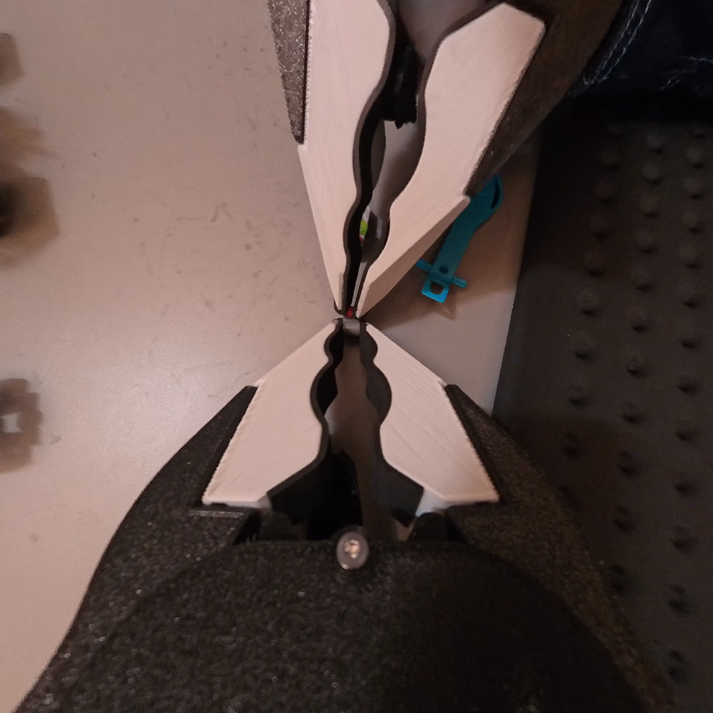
the beige tabletop seen at (162, 216) depth (from camera): 16.5 centimetres
point (478, 252)/point (368, 195) closer to camera: Point (368, 195)
the dark studded mat seen at (625, 347) depth: 13.6 centimetres
point (243, 171) observed depth: 17.4 centimetres
point (201, 502) camera distance: 6.3 centimetres
point (444, 699) vs point (103, 287) farther: Point (103, 287)
point (86, 172) depth: 17.0 centimetres
point-to-point distance the dark studded mat seen at (625, 347)–point (86, 172): 29.5 centimetres
